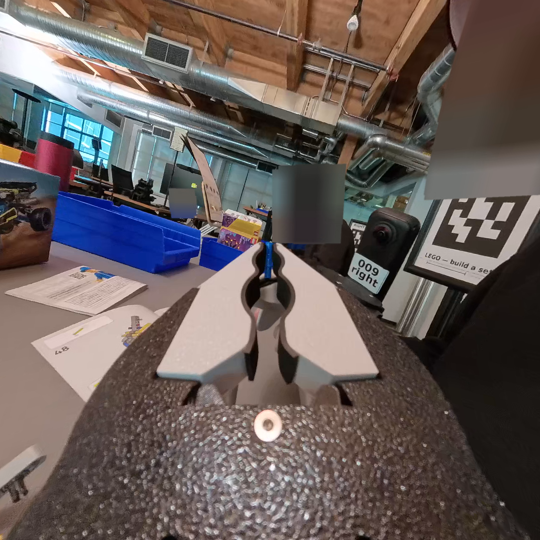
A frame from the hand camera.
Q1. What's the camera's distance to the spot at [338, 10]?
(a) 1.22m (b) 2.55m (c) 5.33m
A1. b

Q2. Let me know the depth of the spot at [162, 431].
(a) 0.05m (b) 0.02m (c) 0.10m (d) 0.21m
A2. a

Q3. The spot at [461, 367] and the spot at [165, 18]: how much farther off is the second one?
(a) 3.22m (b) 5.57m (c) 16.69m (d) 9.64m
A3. a

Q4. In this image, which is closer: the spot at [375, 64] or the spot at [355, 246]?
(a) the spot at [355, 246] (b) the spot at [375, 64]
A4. a

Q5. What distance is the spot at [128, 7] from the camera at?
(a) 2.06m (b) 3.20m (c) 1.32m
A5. b

